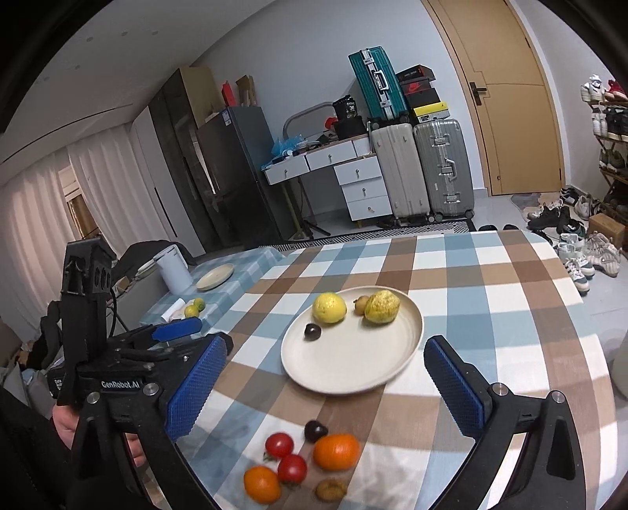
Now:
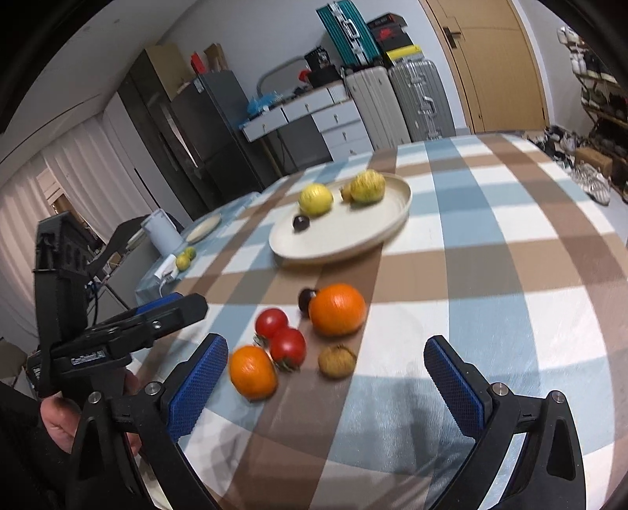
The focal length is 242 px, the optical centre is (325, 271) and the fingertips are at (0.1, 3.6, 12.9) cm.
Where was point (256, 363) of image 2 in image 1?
[266, 483]
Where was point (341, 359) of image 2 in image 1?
[334, 493]
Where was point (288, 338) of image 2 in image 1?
[293, 464]
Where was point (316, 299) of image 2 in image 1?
[320, 445]
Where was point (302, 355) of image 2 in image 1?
[303, 476]
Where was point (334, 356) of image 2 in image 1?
[329, 491]
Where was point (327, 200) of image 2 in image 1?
[340, 313]
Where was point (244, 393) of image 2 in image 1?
[253, 498]
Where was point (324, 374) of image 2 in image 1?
[319, 497]
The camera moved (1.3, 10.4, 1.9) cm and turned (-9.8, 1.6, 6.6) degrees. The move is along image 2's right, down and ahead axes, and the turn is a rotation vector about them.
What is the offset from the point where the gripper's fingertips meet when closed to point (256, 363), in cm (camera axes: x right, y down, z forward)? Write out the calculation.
In image 1: (266, 483)
Lens distortion: too large to triangulate
Depth by eye ~ 16.0 cm
Right of the camera ~ -4.9 cm
Down from the camera ~ 6.7 cm
From the fingertips = (right, down, depth) - fingertips = (-4.9, 6.7, 16.0) - (0.1, 3.6, 12.9) = (-5.0, 3.1, 3.1) cm
Would closing now pinch that exact spot? no
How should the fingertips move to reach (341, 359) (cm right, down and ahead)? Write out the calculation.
In image 1: (334, 493)
Lens distortion: too large to triangulate
Depth by eye ~ 15.2 cm
Right of the camera ~ 1.1 cm
Down from the camera ~ 5.8 cm
From the fingertips = (right, down, depth) - fingertips = (1.1, 5.8, 15.2) - (0.1, 3.6, 12.9) = (1.0, 2.2, 2.3) cm
Would closing now pinch that exact spot? no
